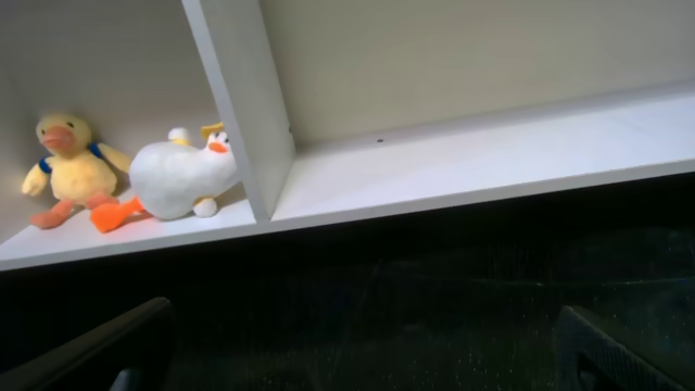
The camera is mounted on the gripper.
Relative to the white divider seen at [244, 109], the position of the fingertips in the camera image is lower.
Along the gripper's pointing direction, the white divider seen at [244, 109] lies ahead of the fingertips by 22.6 cm.
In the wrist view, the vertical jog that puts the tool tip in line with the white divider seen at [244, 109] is 0.2 cm up.
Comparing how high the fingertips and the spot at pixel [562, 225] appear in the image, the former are lower.
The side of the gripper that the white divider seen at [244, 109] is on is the left.
